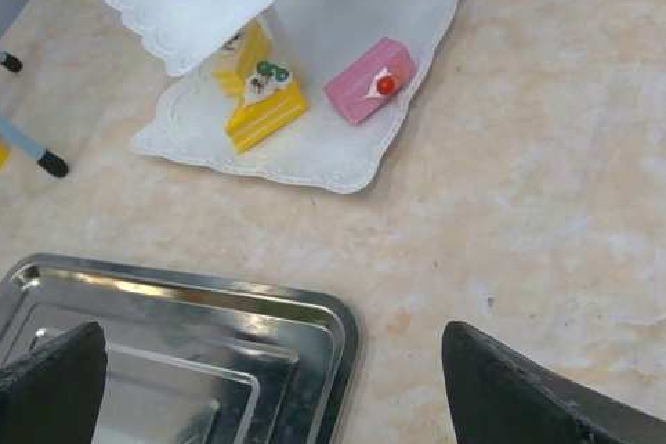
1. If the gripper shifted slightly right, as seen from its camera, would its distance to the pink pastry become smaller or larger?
smaller
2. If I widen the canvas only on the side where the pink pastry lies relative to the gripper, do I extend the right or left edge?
right
